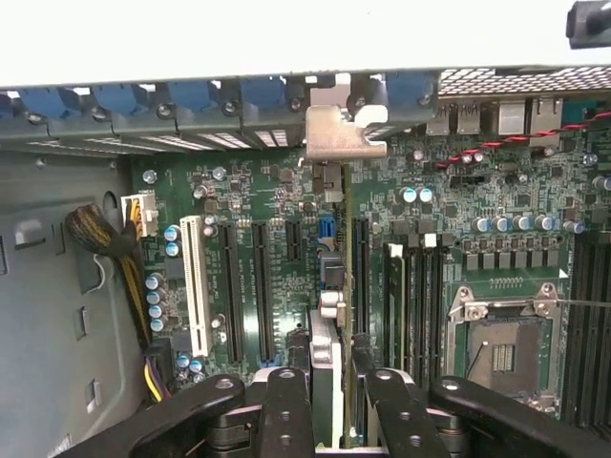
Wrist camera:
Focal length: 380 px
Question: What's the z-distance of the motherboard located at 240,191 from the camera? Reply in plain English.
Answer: Looks like 22.8 cm.

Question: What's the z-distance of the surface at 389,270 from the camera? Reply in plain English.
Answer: Looks like 22.9 cm.

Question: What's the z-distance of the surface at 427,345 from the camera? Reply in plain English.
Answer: Looks like 24.5 cm.

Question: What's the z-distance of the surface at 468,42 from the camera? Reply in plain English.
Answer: Looks like 7.8 cm.

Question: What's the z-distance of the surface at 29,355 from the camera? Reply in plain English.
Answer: Looks like 14.4 cm.

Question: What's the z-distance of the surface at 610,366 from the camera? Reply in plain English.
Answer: Looks like 25.2 cm.

